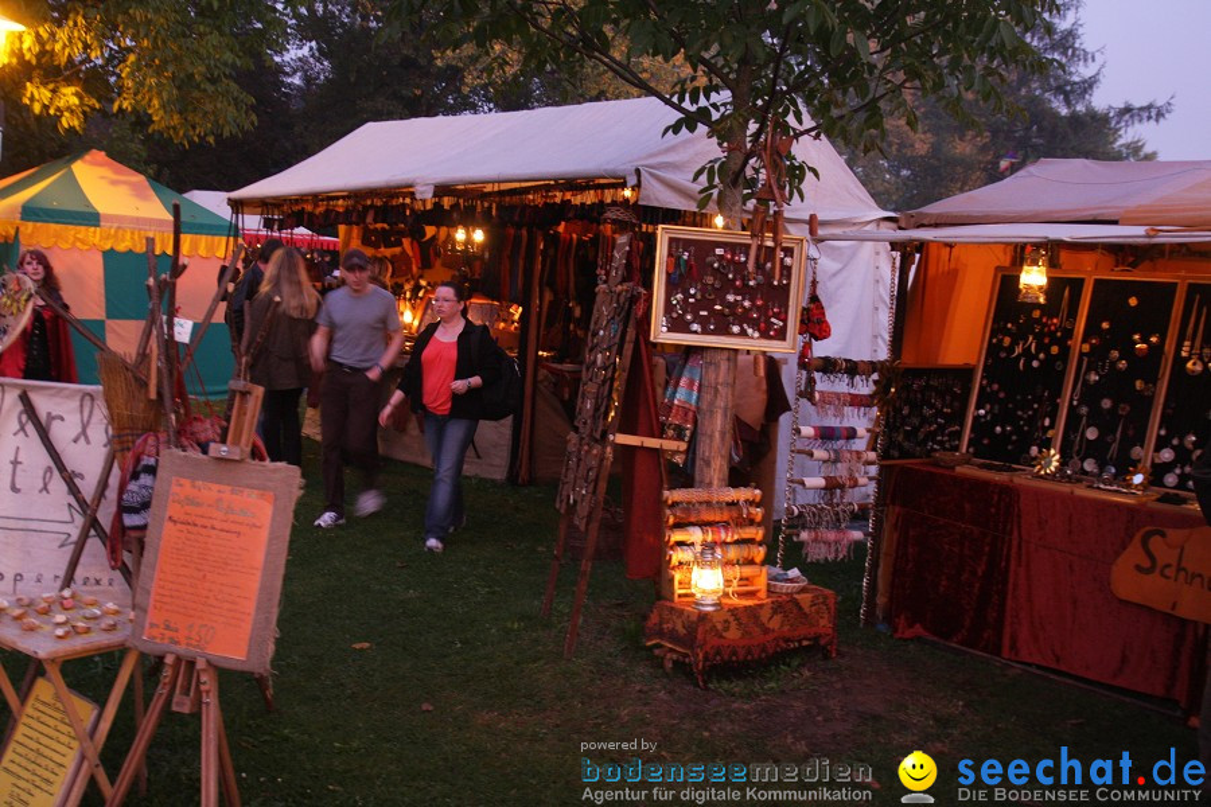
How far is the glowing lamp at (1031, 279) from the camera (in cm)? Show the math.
Edge pixels: (1035, 246), (1031, 304)
True size ≈ 30.0 cm
Size in pixels = √((1035 - 1031)² + (304 - 246)²) = 58 px
Focal length ≈ 1060 px
Distance from the camera = focal length · true size / size in pixels = 1060 · 30.0 / 58 = 548.3 cm
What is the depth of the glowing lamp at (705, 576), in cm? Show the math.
Edge pixels: (707, 542), (707, 610)
True size ≈ 30.7 cm
Size in pixels = 610 - 542 = 68 px
Distance from the camera = focal length · true size / size in pixels = 1060 · 30.7 / 68 = 478.6 cm
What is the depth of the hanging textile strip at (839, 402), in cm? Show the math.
Edge pixels: (811, 402), (875, 405)
True size ≈ 36.4 cm
Size in pixels = √((875 - 811)² + (405 - 402)²) = 64 px
Distance from the camera = focal length · true size / size in pixels = 1060 · 36.4 / 64 = 602.9 cm
